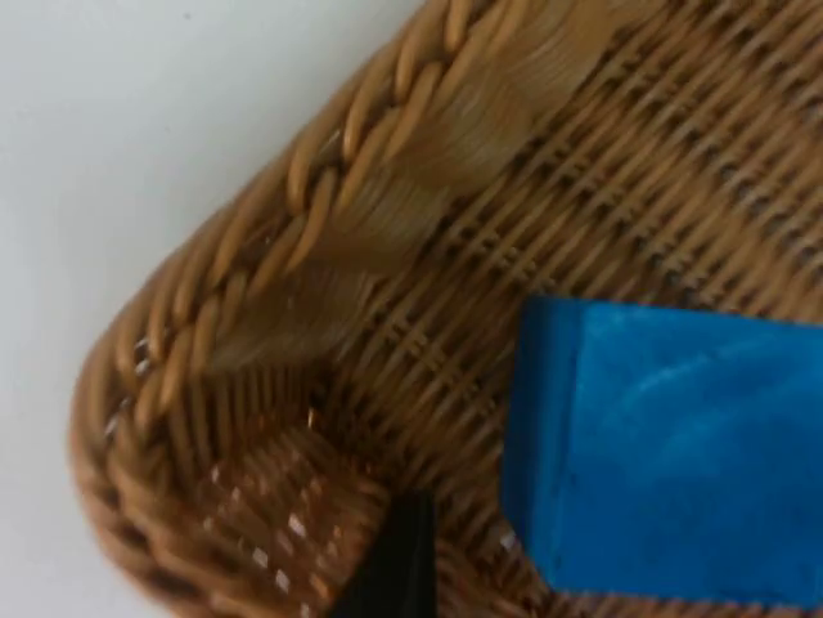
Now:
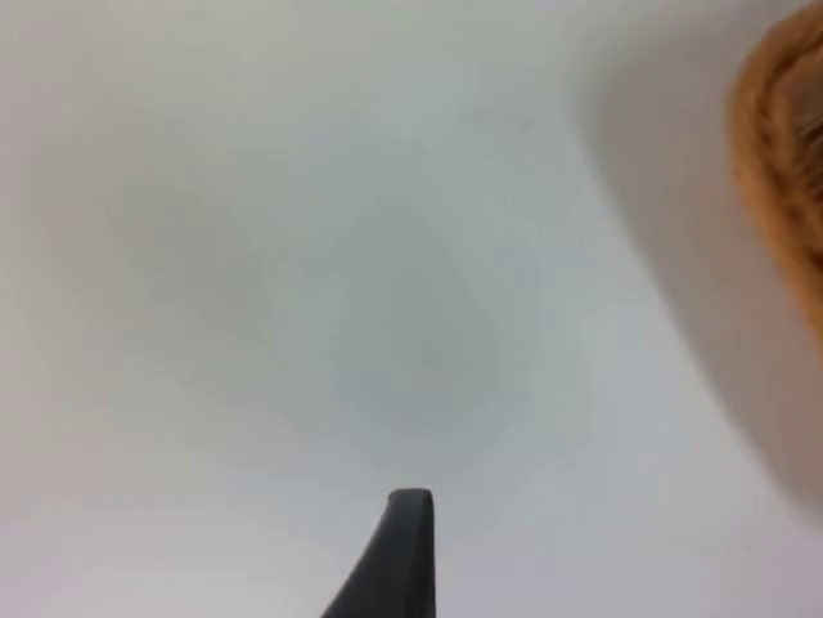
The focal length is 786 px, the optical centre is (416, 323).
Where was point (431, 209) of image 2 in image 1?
out of view
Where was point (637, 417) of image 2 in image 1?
out of view
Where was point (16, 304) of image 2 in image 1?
out of view
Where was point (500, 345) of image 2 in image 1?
out of view
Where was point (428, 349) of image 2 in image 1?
out of view
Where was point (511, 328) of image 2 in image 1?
out of view
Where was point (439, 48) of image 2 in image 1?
out of view
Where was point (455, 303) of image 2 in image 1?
out of view
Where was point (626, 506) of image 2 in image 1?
out of view
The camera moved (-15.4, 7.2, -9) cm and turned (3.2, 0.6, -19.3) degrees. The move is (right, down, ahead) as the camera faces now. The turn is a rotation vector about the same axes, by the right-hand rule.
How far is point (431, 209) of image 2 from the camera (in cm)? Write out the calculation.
Match in image 1: out of view, so can't triangulate
Depth ≈ 27.6 cm
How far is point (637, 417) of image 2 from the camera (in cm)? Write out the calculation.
Match in image 1: out of view, so can't triangulate
Depth ≈ 28.0 cm
